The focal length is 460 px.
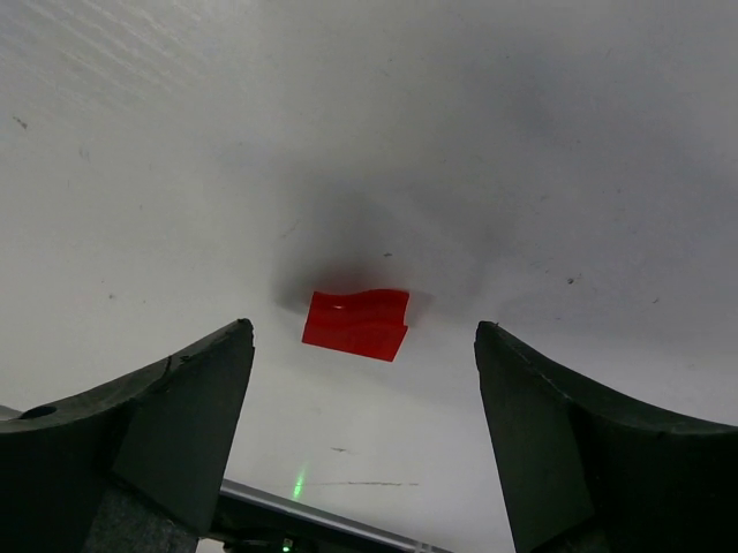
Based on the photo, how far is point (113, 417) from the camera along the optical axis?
0.074 metres

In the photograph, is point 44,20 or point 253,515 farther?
point 253,515

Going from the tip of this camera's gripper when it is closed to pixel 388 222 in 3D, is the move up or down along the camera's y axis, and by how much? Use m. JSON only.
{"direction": "up", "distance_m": 0.033}

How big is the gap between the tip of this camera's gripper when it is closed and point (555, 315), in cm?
6.6

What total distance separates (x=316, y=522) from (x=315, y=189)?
0.934 feet

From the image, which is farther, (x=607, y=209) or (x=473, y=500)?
(x=473, y=500)

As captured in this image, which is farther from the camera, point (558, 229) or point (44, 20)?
point (558, 229)

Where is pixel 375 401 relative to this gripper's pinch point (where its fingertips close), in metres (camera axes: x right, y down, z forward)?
(0.004, 0.038, 0.054)

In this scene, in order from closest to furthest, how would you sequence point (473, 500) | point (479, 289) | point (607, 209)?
point (607, 209) < point (479, 289) < point (473, 500)

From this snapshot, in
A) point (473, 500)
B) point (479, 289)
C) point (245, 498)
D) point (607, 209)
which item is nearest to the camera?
point (607, 209)

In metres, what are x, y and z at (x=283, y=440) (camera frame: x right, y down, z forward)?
(-0.050, 0.088, 0.239)

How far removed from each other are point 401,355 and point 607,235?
0.085 meters

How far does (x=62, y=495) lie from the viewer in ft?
0.204

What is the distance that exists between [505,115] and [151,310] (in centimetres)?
14.2

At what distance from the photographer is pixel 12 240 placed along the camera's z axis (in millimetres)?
151

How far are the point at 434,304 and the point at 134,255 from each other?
0.102 meters

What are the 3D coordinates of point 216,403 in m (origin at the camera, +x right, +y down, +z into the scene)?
(-0.042, 0.033, 0.117)

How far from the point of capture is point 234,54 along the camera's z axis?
4.04 inches

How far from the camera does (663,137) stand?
107 millimetres

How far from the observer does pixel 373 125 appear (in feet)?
0.366

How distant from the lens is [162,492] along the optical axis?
8.8 cm

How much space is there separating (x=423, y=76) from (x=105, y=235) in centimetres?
11.2

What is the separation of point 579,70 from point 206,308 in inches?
5.48

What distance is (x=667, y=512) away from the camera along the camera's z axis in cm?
5.4

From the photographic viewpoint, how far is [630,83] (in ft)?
0.327

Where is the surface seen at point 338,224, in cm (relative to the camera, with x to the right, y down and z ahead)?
(-1.2, -1.5, 13.4)

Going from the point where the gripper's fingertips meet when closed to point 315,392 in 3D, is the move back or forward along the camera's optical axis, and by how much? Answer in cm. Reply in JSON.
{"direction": "forward", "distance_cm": 5.2}
